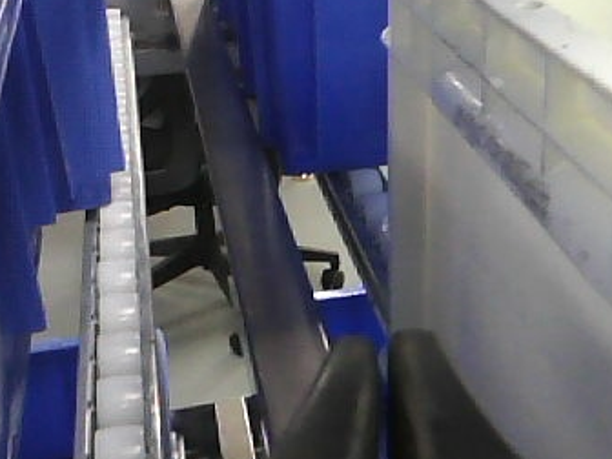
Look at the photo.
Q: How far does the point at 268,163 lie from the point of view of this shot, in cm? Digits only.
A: 64.5
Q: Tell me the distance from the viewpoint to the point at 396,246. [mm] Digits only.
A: 401
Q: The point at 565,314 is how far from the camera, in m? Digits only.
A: 0.232
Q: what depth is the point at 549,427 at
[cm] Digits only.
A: 25.7
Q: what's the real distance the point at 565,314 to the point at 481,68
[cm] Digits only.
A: 7.5
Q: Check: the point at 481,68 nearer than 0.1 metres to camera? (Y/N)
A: N
